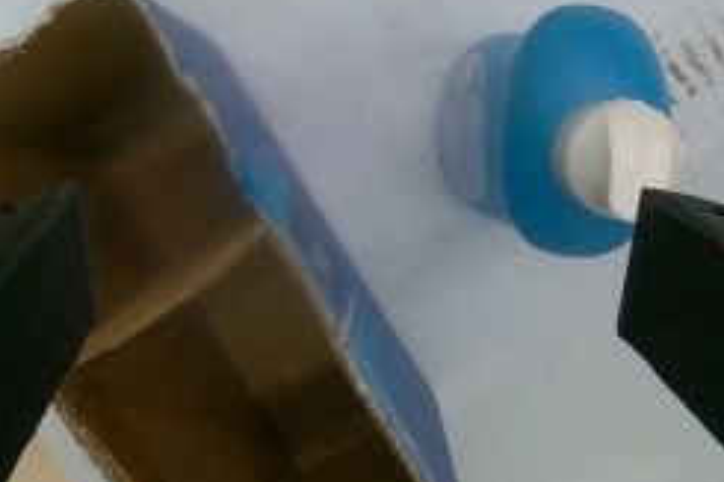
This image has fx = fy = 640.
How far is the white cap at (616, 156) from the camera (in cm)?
15.6
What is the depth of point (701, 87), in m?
0.35
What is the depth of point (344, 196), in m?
0.37
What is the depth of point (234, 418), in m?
0.33
